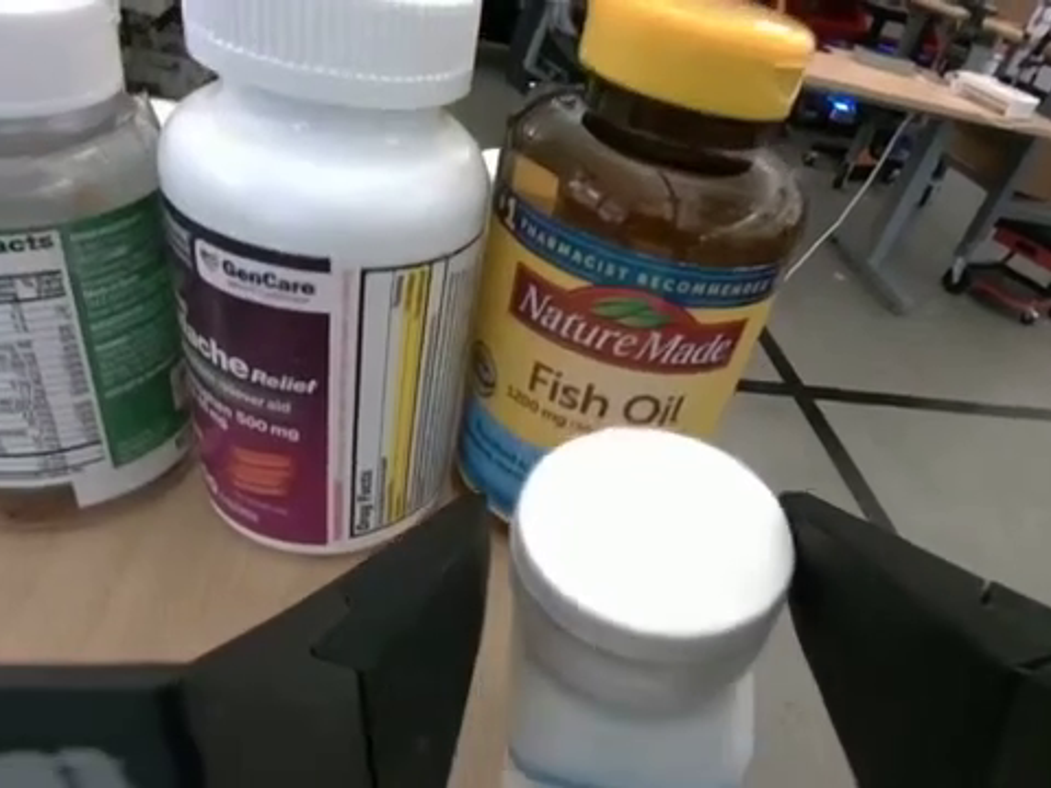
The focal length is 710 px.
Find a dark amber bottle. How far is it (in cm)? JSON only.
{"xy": [642, 261], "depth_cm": 14.8}
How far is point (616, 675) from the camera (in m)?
0.086
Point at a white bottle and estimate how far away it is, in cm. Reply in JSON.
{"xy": [318, 285], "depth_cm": 13.5}
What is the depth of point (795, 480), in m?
1.869
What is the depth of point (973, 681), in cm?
6.2
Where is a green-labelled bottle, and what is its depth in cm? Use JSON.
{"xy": [1, 285], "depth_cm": 13.4}
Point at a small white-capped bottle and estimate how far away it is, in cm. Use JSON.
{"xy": [642, 574], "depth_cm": 8.7}
